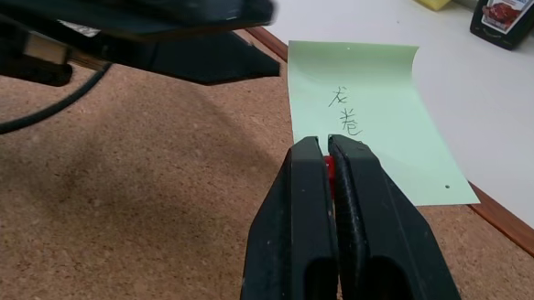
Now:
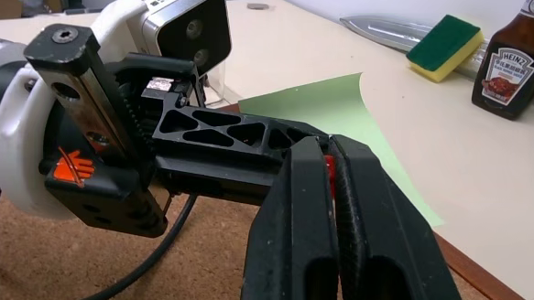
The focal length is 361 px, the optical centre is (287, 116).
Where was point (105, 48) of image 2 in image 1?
out of view
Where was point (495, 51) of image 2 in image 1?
out of view
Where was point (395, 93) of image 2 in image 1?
[390, 18]
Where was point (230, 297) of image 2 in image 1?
[198, 191]
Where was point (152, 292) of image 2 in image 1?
[115, 183]
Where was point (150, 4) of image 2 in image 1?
out of view
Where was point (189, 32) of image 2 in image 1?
out of view
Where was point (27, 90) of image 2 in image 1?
out of view
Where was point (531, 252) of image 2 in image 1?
[515, 168]
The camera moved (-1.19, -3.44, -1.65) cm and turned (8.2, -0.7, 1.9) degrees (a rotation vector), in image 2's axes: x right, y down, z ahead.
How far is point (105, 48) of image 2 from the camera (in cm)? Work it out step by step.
Match in image 1: out of view, so can't triangulate
Depth ≈ 14.5 cm
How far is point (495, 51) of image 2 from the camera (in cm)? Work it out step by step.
Match in image 1: out of view, so can't triangulate
Depth ≈ 47.8 cm
